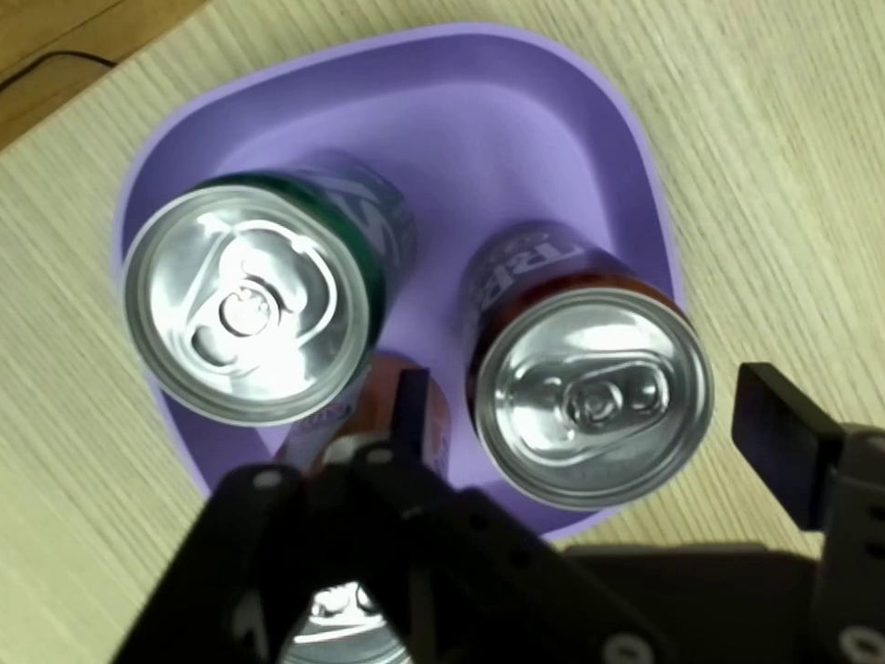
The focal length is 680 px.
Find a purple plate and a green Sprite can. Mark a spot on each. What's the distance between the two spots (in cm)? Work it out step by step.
Purple plate: pixel (464, 104), depth: about 23.4 cm
Green Sprite can: pixel (271, 259), depth: about 13.9 cm
Offset in the image plane: about 7.6 cm
Depth offset = 23.4 - 13.9 = 9.5 cm
Distance = sqrt(offset in the image plane^2 + depth offset^2) = sqrt(7.6^2 + 9.5^2) = 12.2 cm
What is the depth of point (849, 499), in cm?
9.8
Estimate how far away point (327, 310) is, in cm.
14.2
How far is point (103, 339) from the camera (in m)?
0.26
